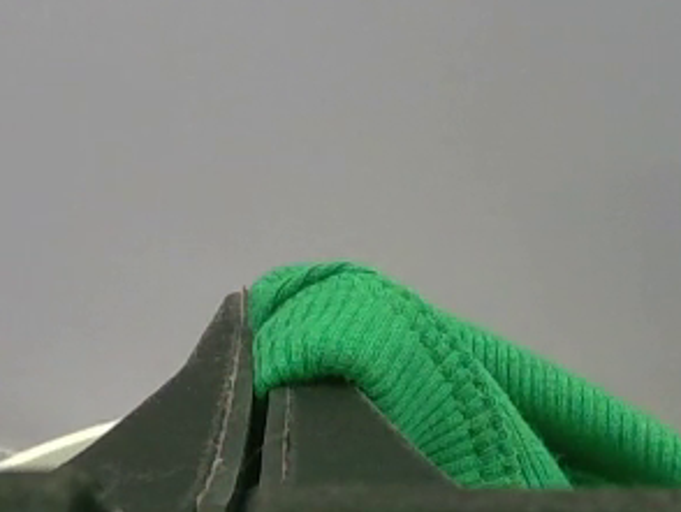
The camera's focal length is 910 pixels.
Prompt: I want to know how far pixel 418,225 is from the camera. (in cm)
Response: Pixel 418,225 sits about 65 centimetres away.

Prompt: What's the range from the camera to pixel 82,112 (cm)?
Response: It's 64 centimetres away.

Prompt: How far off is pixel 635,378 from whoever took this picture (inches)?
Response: Its depth is about 27 inches.

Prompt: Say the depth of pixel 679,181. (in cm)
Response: 59 centimetres or so.

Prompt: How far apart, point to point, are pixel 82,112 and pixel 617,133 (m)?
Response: They're about 0.37 metres apart.

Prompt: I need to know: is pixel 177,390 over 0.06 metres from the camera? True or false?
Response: True.

